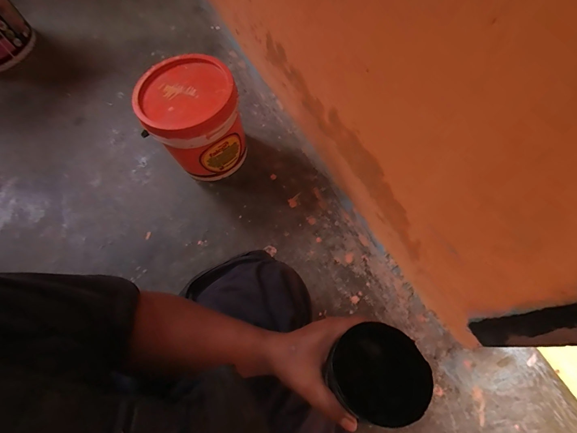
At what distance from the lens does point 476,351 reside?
52.7cm

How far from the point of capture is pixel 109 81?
97.0 cm

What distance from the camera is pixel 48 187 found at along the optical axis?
0.76 m

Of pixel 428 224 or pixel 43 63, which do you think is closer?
pixel 428 224

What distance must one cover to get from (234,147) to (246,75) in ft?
1.01

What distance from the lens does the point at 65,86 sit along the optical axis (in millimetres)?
880

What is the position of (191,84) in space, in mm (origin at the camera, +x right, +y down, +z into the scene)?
(-187, -254, 574)

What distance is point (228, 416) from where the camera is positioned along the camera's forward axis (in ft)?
0.74

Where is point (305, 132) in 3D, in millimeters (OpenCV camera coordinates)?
(41, -200, 712)

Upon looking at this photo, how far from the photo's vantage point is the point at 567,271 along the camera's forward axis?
0.887 ft

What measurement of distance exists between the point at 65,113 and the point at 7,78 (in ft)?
0.69

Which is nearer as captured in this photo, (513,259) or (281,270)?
(513,259)

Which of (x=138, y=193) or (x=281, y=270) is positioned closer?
(x=281, y=270)

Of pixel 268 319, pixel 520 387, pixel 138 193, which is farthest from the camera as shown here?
pixel 138 193

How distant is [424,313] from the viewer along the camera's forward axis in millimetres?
558

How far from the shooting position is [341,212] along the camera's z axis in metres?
0.65

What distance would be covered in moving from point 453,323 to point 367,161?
311 millimetres

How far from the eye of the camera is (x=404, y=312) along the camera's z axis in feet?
1.85

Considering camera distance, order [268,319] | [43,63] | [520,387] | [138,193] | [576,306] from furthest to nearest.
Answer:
[43,63], [138,193], [520,387], [268,319], [576,306]

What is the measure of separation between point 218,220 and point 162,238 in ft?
0.43

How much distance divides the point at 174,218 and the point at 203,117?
25.3 centimetres

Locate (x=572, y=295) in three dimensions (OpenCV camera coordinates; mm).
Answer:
(265, 74, 278)

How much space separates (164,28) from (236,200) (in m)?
0.64
